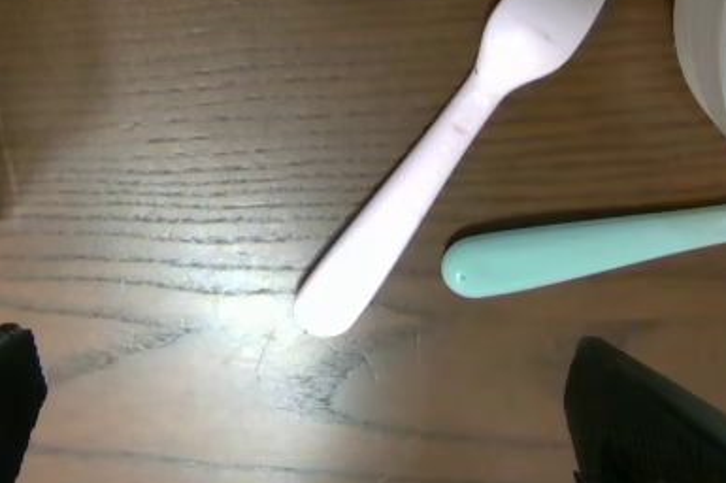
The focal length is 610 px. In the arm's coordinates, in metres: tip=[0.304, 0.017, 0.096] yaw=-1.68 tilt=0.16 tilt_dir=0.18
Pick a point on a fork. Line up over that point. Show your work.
Fork: pixel (540, 21)
Spot straight below the gripper: (311, 172)
Offset right in the picture ≈ 0.064 m
Offset up in the picture ≈ 0.050 m
Picture right, in the arm's axes = (cos(yaw), sin(yaw)) = (cos(-1.68), sin(-1.68)) = (-0.109, -0.994)
Picture up, in the arm's axes = (-sin(yaw), cos(yaw)) = (0.994, -0.109)
Move = offset right * picture right + offset up * picture up = 0.064 * (-0.109, -0.994) + 0.050 * (0.994, -0.109) = (0.043, -0.069) m
Target = tip + move = (0.304, 0.017) + (0.043, -0.069) = (0.347, -0.052) m
Length of the move = sqrt(0.043^2 + (-0.069)^2) = 0.081 m
Lined up before the move (within 0.02 m)? 0.081 >= 0.02, so no
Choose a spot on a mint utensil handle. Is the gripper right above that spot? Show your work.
Mint utensil handle: pixel (502, 263)
Spot straight below the gripper: (311, 172)
Offset right in the picture ≈ 0.063 m
Offset up in the picture ≈ -0.028 m
Picture right, in the arm's axes = (cos(yaw), sin(yaw)) = (cos(-1.68), sin(-1.68)) = (-0.109, -0.994)
Picture up, in the arm's axes = (-sin(yaw), cos(yaw)) = (0.994, -0.109)
Move = offset right * picture right + offset up * picture up = 0.063 * (-0.109, -0.994) + (-0.028) * (0.994, -0.109) = (-0.035, -0.060) m
Target = tip + move = (0.304, 0.017) + (-0.035, -0.060) = (0.269, -0.043) m
Length of the move = sqrt((-0.035)^2 + (-0.060)^2) = 0.069 m
Lined up (within 0.02 m)? 0.069 >= 0.02, so no
